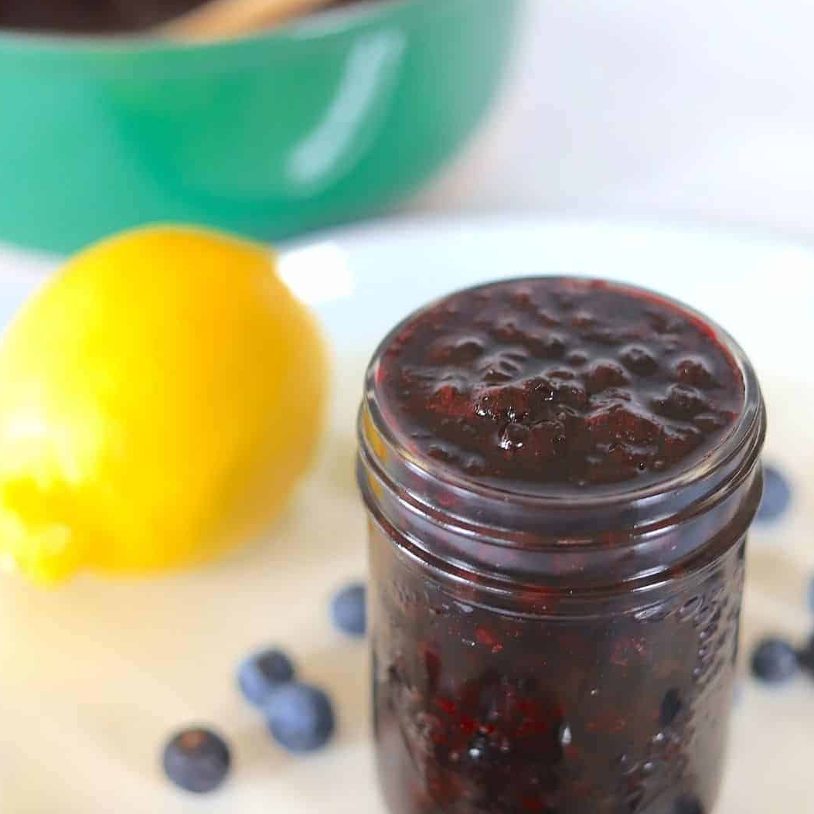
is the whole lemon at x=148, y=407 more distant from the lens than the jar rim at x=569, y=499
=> yes
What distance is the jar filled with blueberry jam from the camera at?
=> about 36.3cm
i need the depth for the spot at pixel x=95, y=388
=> about 45.4cm
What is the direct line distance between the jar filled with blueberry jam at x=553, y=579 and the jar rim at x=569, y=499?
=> about 1.5cm
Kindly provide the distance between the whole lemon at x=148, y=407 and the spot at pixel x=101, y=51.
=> about 8.8cm
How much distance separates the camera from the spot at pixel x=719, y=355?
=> about 39.1cm
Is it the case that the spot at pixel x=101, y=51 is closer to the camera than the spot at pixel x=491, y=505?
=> no
